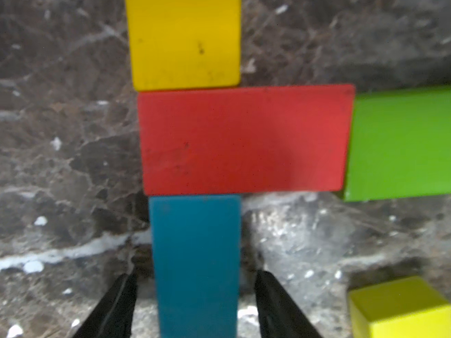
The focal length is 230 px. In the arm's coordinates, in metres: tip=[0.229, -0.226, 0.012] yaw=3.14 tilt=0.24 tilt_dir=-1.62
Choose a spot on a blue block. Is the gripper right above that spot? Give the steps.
Blue block: pixel (195, 223)
Where the gripper would land: (192, 282)
Offset right in the picture: about 0.001 m
Offset up in the picture: about 0.034 m
Picture right, in the arm's axes = (cos(yaw), sin(yaw)) = (cos(3.14), sin(3.14)) = (-1.000, 0.002)
Picture up, in the arm's axes = (-sin(yaw), cos(yaw)) = (-0.002, -1.000)
Move = offset right * picture right + offset up * picture up = 0.001 * (-1.000, 0.002) + 0.034 * (-0.002, -1.000) = (-0.001, -0.034) m
Goal = tip + move = (0.229, -0.226) + (-0.001, -0.034) = (0.228, -0.260) m
Distance to move = sqrt((-0.001)^2 + (-0.034)^2) = 0.034 m
Lined up (within 0.02 m)? 0.034 >= 0.02, so no
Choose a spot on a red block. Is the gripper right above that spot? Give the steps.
Red block: pixel (246, 139)
Where the gripper would land: (192, 282)
Offset right in the picture: about 0.016 m
Offset up in the picture: about 0.059 m
Picture right, in the arm's axes = (cos(yaw), sin(yaw)) = (cos(3.14), sin(3.14)) = (-1.000, 0.002)
Picture up, in the arm's axes = (-sin(yaw), cos(yaw)) = (-0.002, -1.000)
Move = offset right * picture right + offset up * picture up = 0.016 * (-1.000, 0.002) + 0.059 * (-0.002, -1.000) = (-0.016, -0.059) m
Goal = tip + move = (0.229, -0.226) + (-0.016, -0.059) = (0.213, -0.285) m
Distance to move = sqrt((-0.016)^2 + (-0.059)^2) = 0.061 m
Lined up (within 0.02 m)? 0.061 >= 0.02, so no
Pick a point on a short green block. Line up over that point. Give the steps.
Short green block: pixel (436, 141)
Where the gripper would land: (192, 282)
Offset right in the picture: about 0.069 m
Offset up in the picture: about 0.058 m
Picture right, in the arm's axes = (cos(yaw), sin(yaw)) = (cos(3.14), sin(3.14)) = (-1.000, 0.002)
Picture up, in the arm's axes = (-sin(yaw), cos(yaw)) = (-0.002, -1.000)
Move = offset right * picture right + offset up * picture up = 0.069 * (-1.000, 0.002) + 0.058 * (-0.002, -1.000) = (-0.069, -0.058) m
Goal = tip + move = (0.229, -0.226) + (-0.069, -0.058) = (0.160, -0.284) m
Distance to move = sqrt((-0.069)^2 + (-0.058)^2) = 0.090 m
Lined up to begin with (within 0.02 m)? 0.090 >= 0.02, so no
